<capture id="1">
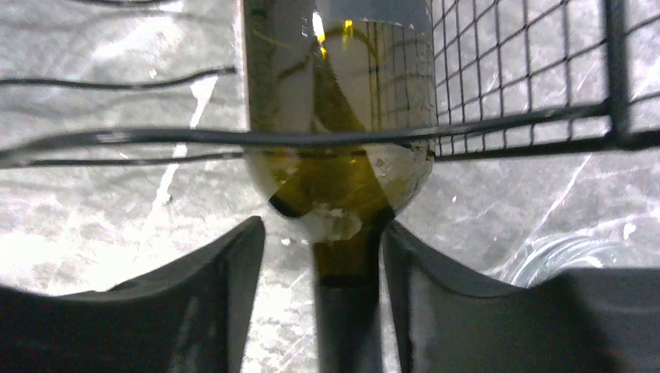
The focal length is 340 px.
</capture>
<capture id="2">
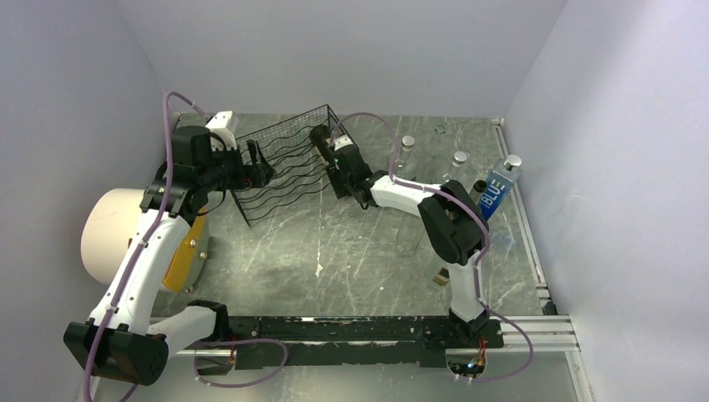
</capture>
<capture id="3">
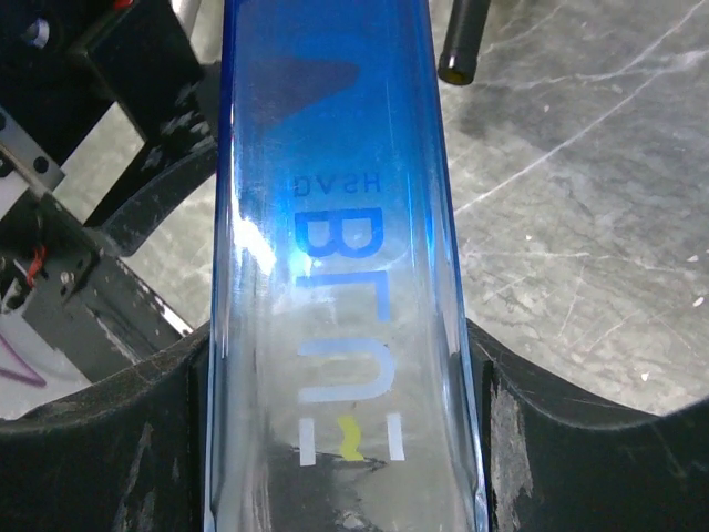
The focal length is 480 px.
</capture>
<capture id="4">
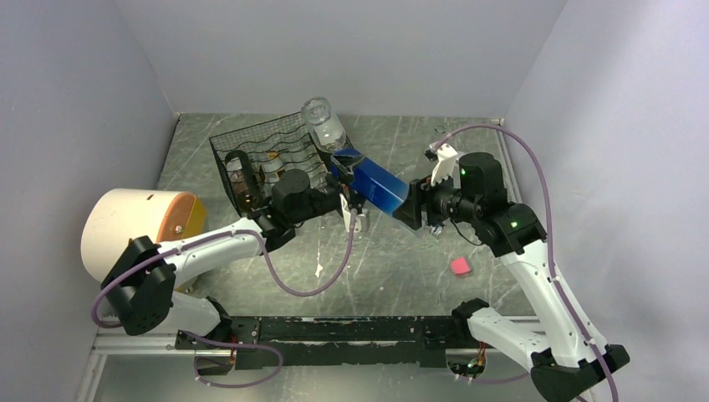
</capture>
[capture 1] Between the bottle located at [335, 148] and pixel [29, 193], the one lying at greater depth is pixel [29, 193].
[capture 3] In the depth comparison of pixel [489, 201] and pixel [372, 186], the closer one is pixel [372, 186].
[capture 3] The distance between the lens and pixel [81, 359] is 20.3in.
